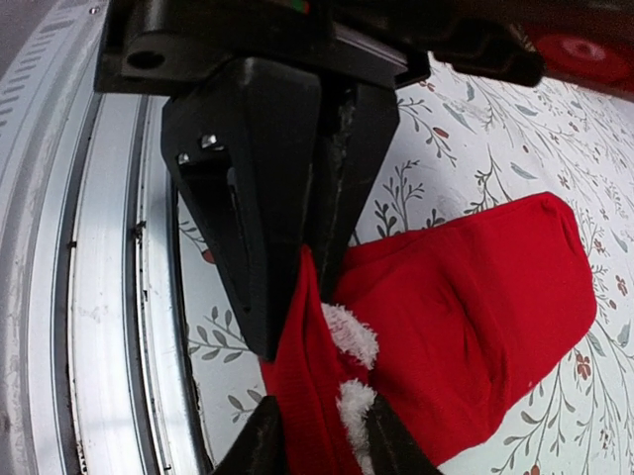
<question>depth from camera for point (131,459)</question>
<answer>roughly 0.079 m</answer>
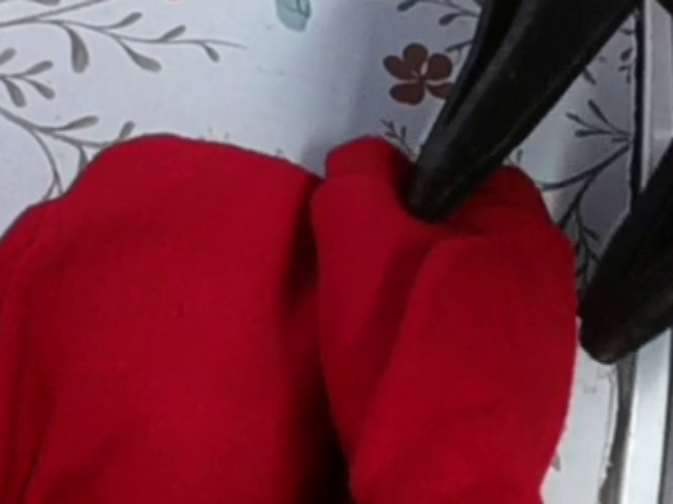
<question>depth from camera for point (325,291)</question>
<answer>roughly 0.101 m</answer>
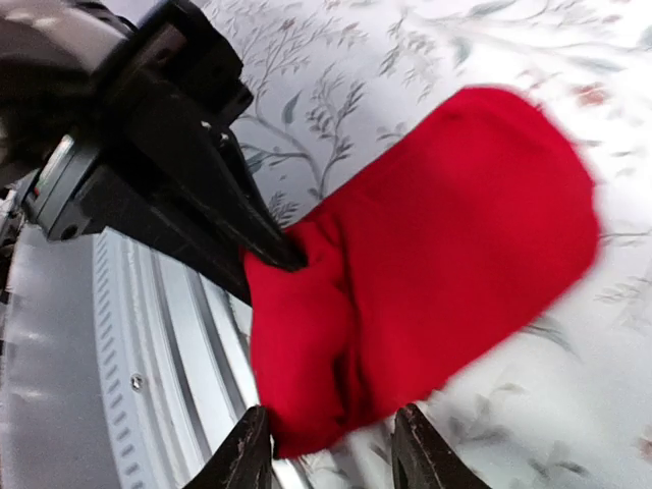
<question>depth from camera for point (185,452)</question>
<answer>roughly 0.138 m</answer>
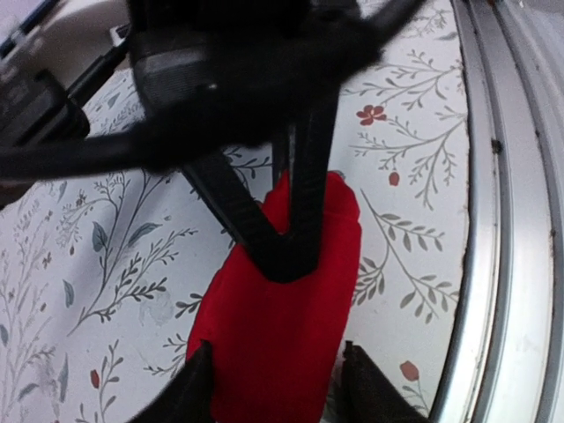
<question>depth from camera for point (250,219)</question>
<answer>roughly 0.091 m</answer>
